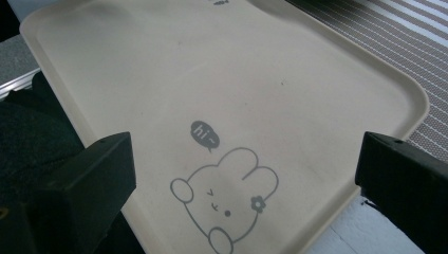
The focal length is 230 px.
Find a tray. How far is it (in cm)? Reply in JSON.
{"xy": [246, 96], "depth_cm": 22.1}
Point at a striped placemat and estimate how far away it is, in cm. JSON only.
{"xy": [397, 28], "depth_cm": 26.9}
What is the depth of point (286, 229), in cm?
16.3
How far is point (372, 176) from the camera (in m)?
0.086
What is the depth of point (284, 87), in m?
0.225
